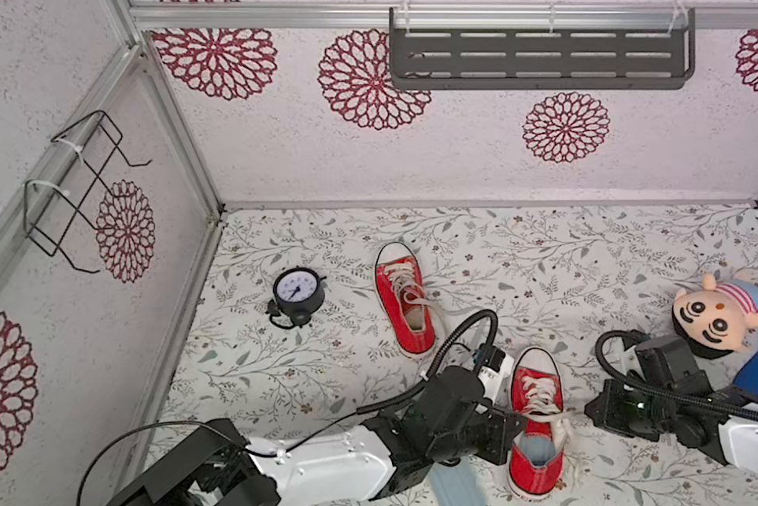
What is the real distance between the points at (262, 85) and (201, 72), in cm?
10.4
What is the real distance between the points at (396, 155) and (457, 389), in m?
0.640
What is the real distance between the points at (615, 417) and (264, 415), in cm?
55.1
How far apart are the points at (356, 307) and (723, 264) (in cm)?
71.2
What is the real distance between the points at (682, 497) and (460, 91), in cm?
77.4
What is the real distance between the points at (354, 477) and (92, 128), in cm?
63.2
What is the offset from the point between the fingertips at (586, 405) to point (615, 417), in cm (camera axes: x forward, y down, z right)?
-10.5, -1.0, 1.8
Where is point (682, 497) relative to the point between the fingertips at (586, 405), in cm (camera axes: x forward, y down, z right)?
-3.6, 12.6, 13.4
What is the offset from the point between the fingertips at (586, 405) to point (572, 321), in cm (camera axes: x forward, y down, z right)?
16.0, -11.1, 0.8
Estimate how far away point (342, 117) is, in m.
1.116
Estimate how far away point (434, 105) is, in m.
1.105
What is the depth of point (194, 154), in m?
1.154
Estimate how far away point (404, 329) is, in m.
0.968
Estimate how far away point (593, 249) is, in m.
1.167
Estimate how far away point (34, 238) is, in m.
0.714
